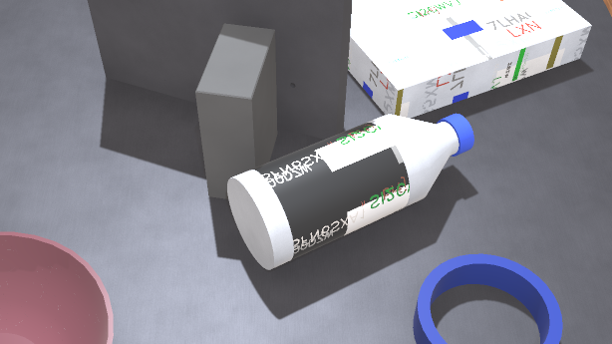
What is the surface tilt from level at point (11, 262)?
58°
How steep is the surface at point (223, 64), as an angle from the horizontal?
0°
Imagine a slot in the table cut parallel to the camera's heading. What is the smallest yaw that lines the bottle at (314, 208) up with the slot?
59°
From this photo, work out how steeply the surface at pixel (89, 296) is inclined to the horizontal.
59°
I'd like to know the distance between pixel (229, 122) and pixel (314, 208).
8 centimetres
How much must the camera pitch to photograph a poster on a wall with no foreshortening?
47°
